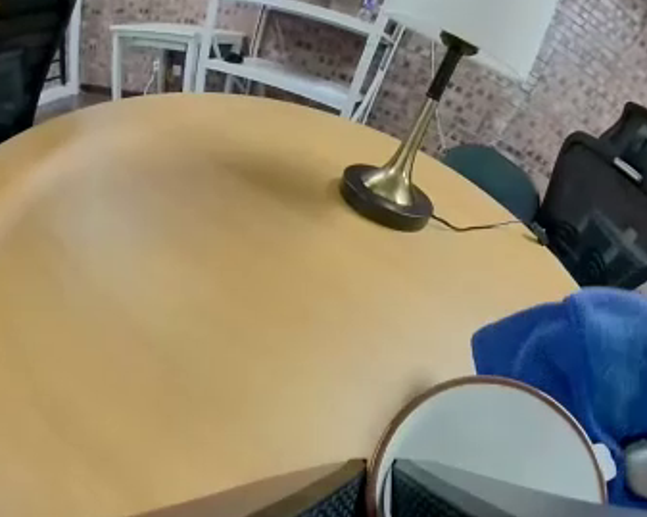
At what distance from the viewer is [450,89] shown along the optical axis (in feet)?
5.939

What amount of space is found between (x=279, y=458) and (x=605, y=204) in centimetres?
100.3

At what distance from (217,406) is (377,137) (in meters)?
0.648

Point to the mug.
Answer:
[496,452]

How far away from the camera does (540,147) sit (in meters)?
1.758

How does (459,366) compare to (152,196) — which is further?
(152,196)

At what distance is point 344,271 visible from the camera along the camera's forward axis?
264mm

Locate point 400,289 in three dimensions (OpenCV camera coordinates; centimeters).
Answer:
(7.2, 2.8, 26.6)

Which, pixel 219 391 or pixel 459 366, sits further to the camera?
pixel 459 366

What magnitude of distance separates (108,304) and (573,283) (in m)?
0.667

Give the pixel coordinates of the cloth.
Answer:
[601, 358]

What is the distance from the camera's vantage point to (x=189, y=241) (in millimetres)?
244

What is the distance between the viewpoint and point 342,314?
224 millimetres

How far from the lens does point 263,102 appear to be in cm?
62.7

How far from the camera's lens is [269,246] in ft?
0.863

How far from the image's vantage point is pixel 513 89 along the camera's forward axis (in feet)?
5.422

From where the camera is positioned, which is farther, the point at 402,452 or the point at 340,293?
the point at 340,293

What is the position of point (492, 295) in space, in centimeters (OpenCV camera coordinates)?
(19.9, 3.7, 30.6)

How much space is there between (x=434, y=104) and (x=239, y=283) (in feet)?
0.924
